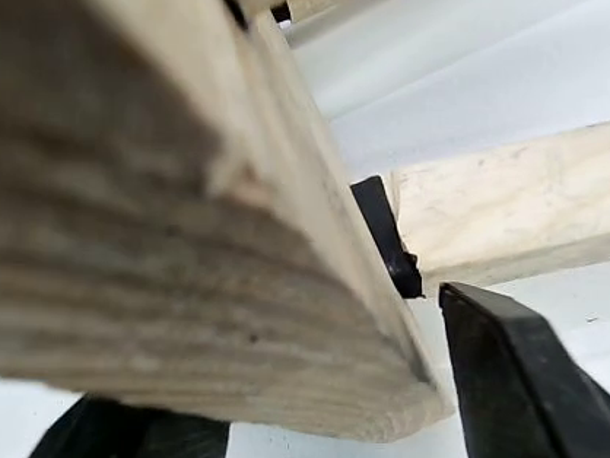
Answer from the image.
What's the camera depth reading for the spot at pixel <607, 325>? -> 0.112 m.
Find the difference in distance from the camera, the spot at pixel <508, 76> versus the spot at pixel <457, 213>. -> 0.081 m.
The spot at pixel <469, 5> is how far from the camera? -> 0.208 m.
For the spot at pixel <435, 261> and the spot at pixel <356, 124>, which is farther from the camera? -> The spot at pixel <356, 124>.
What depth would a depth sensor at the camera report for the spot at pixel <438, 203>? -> 0.103 m.
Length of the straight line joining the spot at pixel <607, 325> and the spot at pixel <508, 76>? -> 0.114 m.
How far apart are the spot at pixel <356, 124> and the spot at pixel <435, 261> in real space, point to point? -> 0.109 m.
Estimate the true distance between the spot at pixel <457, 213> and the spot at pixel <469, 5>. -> 0.151 m.
